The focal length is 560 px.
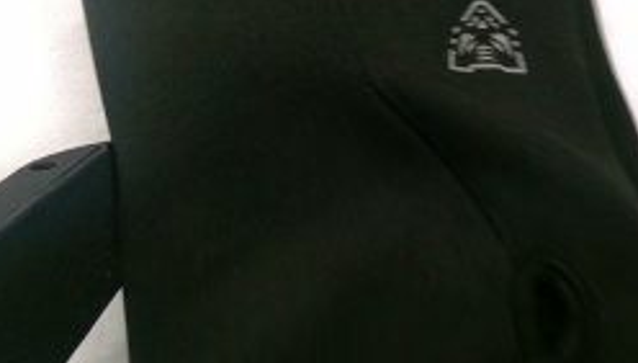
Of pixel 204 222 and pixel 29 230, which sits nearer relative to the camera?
pixel 29 230

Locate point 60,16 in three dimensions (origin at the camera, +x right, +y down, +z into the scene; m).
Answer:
(-0.063, -0.041, 0.143)

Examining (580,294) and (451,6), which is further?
(451,6)

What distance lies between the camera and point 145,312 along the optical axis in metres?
0.090

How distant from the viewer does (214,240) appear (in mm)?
91

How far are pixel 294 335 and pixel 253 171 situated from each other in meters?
0.029

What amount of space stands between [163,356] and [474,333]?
4.7cm

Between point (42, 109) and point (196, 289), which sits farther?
point (42, 109)

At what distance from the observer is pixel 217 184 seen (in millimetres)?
95

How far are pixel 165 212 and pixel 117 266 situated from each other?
11 mm

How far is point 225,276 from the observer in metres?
0.089

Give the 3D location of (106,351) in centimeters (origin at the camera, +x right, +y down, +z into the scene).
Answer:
(-3.9, 3.2, 10.8)

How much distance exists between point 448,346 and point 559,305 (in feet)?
0.061

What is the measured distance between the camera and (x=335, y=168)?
3.80 inches

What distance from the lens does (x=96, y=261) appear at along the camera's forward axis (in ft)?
0.285

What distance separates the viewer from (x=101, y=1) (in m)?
0.114

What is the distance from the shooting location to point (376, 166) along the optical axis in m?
0.097

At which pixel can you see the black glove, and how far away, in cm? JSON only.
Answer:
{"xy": [364, 189], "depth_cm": 9.5}
